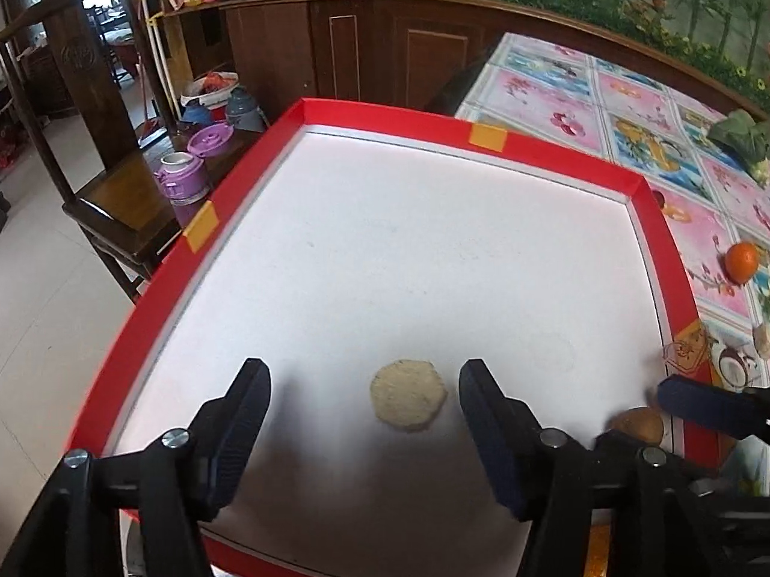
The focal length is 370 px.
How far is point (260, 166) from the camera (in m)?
0.22
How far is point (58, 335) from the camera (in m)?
1.01
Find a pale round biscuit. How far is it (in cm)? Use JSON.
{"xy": [407, 394], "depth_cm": 12.6}
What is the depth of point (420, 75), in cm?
130.0
